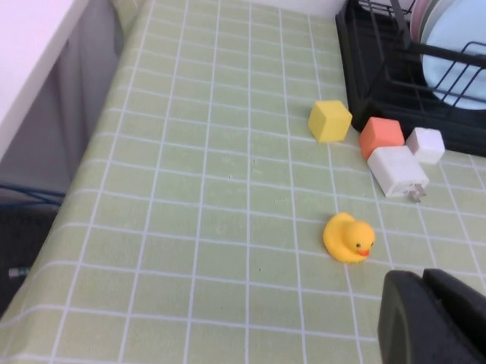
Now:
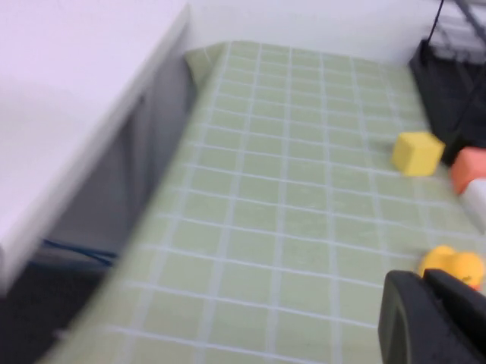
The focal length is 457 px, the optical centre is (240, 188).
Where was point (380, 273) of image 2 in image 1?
[289, 238]
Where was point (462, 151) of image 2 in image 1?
[370, 119]
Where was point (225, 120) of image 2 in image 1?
[151, 82]
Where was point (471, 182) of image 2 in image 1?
[375, 150]
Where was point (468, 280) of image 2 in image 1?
[359, 247]
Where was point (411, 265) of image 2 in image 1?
[316, 230]
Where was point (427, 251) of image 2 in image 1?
[331, 216]
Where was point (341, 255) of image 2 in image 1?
[256, 223]
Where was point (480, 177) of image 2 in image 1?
[383, 145]
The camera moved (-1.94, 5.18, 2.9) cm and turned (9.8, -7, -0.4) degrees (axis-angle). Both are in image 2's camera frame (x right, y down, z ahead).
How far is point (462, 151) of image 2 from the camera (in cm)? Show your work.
Match in image 1: (370, 119)
Lens distortion: small
Without the rotation = (370, 119) rotated by (-9.8, 7, 0.4) degrees = (431, 198)
Disparity in y = 198 - 151 = 47 px
Pixels from centre = 198 - 188 = 10 px
Depth = (focal length × move down - pixels from centre × move ahead) / disparity = (457 × 5.18 - 10 × 2.9) / 47 = (2367.26 - 29) / 47 = 2338.26 / 47 = 49.8 cm
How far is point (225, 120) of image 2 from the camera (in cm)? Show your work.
Match in image 1: (151, 82)
Lens distortion: small
Without the rotation = (151, 82) rotated by (-9.8, 7, 0.4) degrees = (210, 163)
Disparity in y = 163 - 120 = 43 px
Pixels from centre = 163 - 188 = -25 px
Depth = (focal length × move down - pixels from centre × move ahead) / disparity = (457 × 5.18 - (-25) × 2.9) / 43 = (2367.26 - (-72.5)) / 43 = 2439.76 / 43 = 56.7 cm
